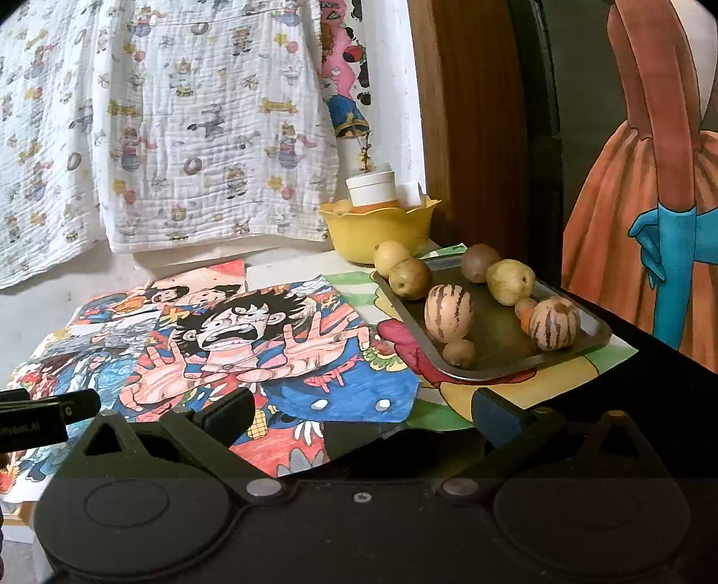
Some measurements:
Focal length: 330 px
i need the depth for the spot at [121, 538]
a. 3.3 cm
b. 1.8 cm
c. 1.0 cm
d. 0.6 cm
a. 3.3 cm

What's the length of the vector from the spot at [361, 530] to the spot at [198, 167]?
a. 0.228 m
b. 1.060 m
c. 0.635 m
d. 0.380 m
c. 0.635 m

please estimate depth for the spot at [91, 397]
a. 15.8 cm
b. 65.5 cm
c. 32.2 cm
a. 15.8 cm

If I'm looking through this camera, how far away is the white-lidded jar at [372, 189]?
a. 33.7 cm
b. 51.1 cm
b. 51.1 cm

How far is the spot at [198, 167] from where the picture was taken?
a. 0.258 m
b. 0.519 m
b. 0.519 m

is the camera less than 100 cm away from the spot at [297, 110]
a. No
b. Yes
b. Yes

